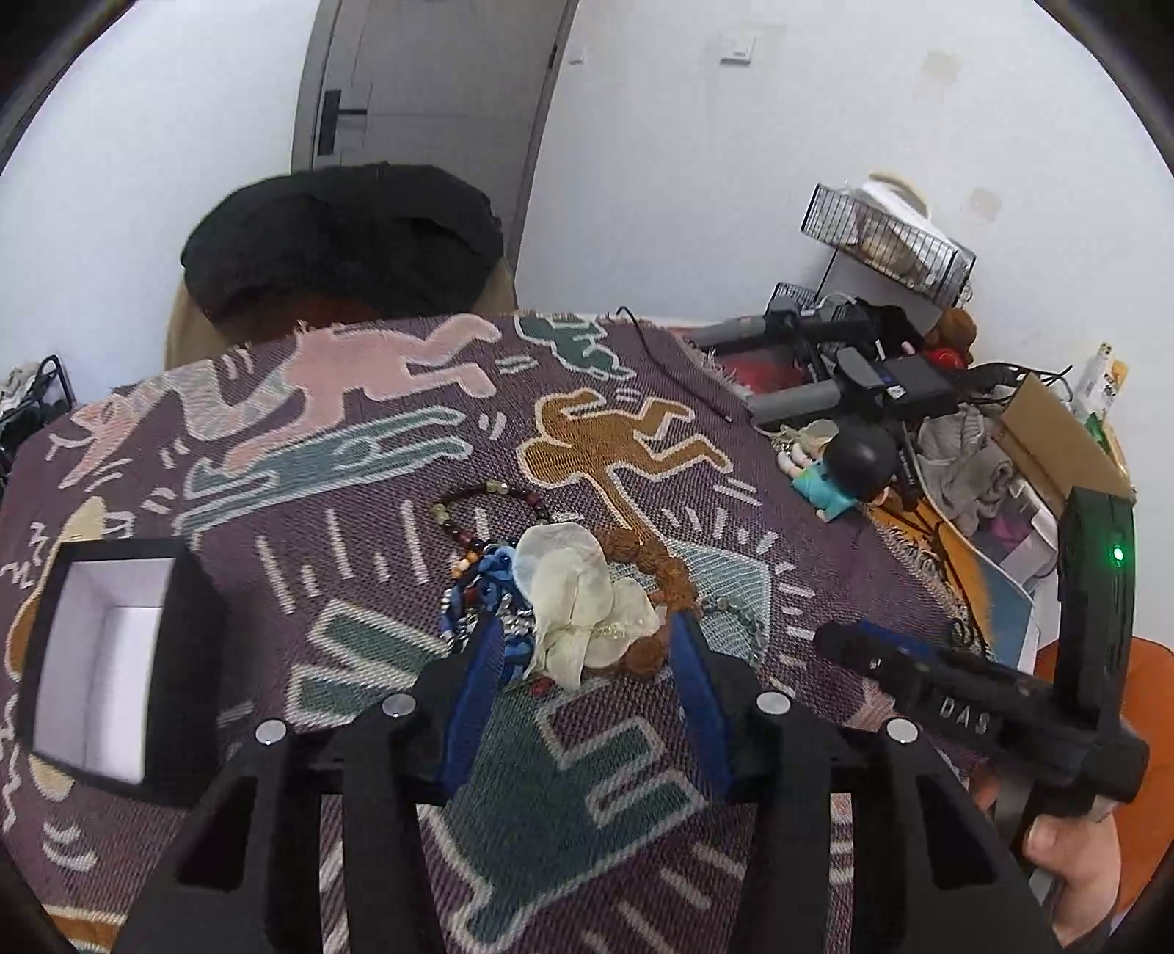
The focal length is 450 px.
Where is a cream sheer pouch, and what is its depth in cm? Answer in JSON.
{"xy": [580, 595], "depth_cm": 20.9}
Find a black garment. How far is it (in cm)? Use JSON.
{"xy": [345, 235], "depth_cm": 47.2}
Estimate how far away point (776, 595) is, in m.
0.28
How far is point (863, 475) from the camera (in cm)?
31.0
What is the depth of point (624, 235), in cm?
113.9
